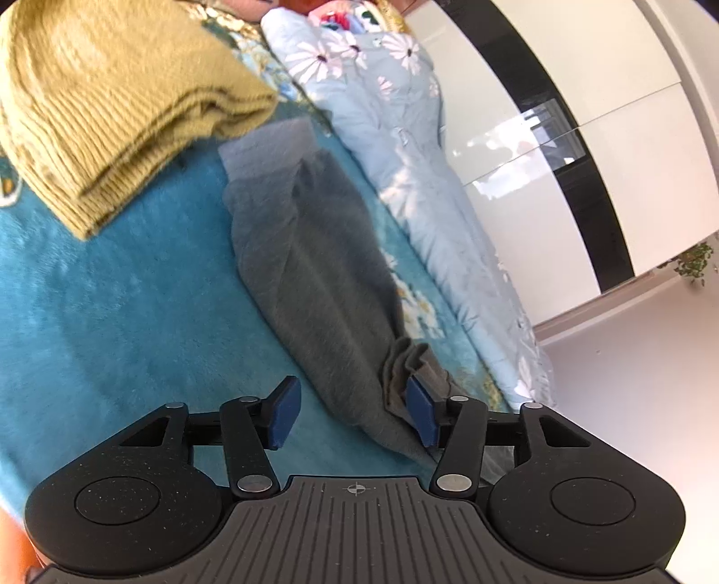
Query: The spot at column 178, row 420 is how far from the spot at column 469, row 67 in cm? Round it.
Result: 199 centimetres
Query: Please tell me the depth of the spot at column 278, row 345 as seen from the camera. (Unit: cm) Round it.
Result: 27 centimetres
Query: the camera and the spot at column 128, row 203 more than 30 centimetres apart? Reply YES or NO.
Result: NO
Query: What's the length of the vector from the spot at column 544, row 117 to the spot at column 526, row 158 in cm? Round it.
Result: 28 centimetres
Query: is the spot at column 544, row 117 more distant from the lens than the spot at column 349, row 76
Reply YES or NO.
Result: YES
